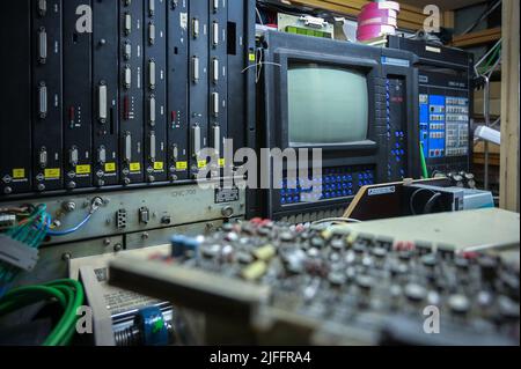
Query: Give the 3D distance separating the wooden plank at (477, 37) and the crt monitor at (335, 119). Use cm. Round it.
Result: 85 cm.
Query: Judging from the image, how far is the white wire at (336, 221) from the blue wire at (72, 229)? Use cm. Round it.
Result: 50 cm.
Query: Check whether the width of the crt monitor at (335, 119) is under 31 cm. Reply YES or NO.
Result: NO.
